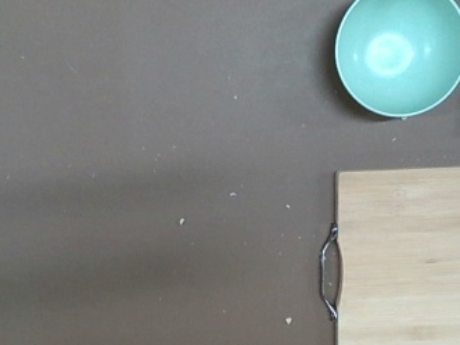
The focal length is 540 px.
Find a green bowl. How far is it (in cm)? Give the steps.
Location: (401, 40)
Edge pixels: (356, 1), (448, 93)
Span in pixels = sqrt((448 - 356)^2 + (93 - 1)^2) = 130 px
True span ≈ 13.1 cm
Distance = focal length * true span / span in pixels = 540 * 13.1 / 130 = 54.4 cm
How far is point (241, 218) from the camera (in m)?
0.615
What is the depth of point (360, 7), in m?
0.538
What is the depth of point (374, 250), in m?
0.608
